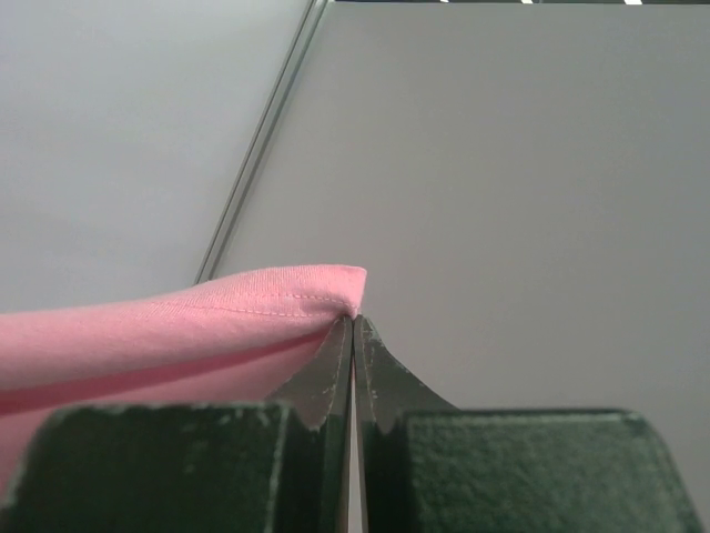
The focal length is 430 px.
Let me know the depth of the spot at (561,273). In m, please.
Approximately 0.433 metres.

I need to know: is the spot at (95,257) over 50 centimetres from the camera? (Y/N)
Y.

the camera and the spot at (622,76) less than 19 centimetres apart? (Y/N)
N.

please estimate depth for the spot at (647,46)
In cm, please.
Approximately 41.9 centimetres.

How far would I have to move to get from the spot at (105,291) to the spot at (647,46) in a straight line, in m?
Approximately 0.887 metres.

